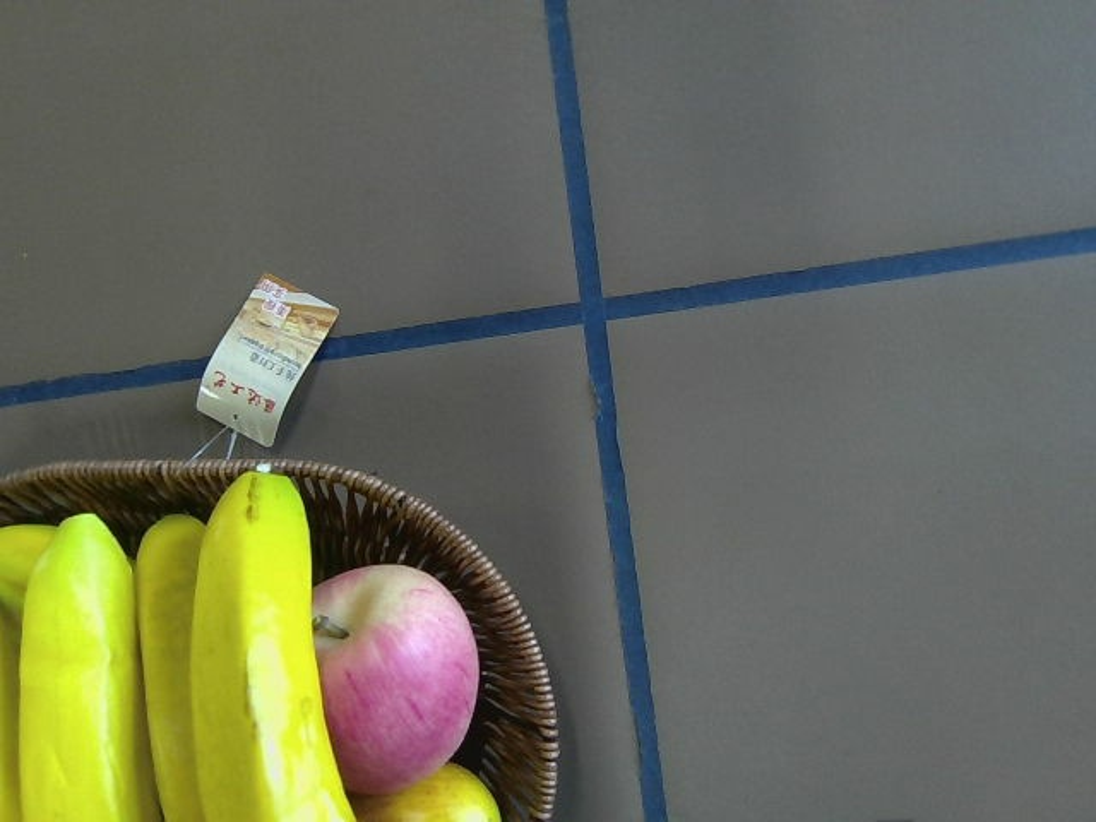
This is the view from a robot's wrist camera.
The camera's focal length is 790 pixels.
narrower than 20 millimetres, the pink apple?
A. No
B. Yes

A. No

